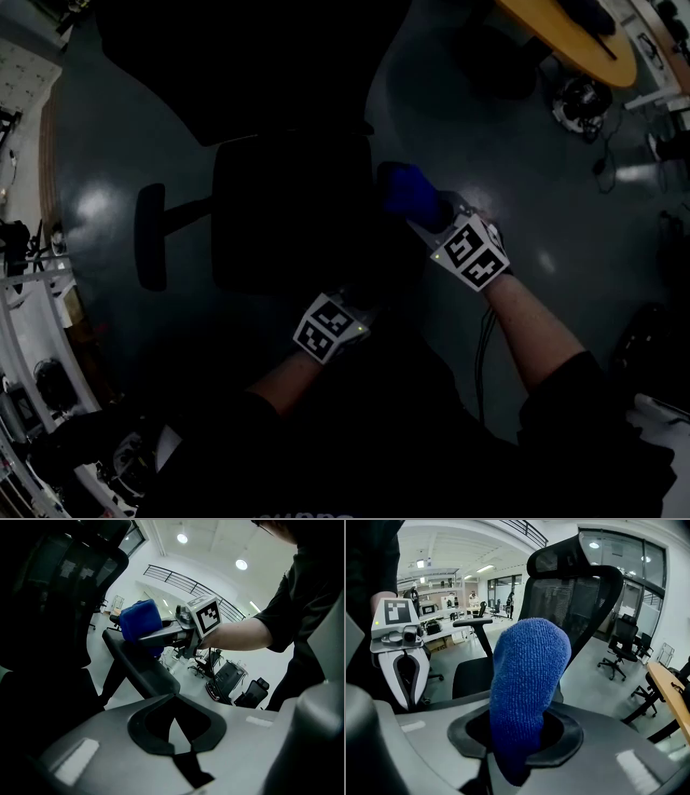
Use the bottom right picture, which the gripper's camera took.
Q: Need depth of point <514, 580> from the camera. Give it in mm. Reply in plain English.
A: Measured from the camera, point <514, 580> is 4186 mm away.
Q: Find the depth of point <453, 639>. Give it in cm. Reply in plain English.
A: Point <453, 639> has a depth from the camera of 197.3 cm.
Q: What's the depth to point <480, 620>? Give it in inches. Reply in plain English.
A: From the viewpoint of this photo, point <480, 620> is 20.5 in away.
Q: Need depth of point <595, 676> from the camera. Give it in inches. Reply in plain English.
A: From the lens, point <595, 676> is about 53.5 in away.
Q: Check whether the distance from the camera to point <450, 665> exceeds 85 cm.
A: yep
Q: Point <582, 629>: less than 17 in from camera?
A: yep
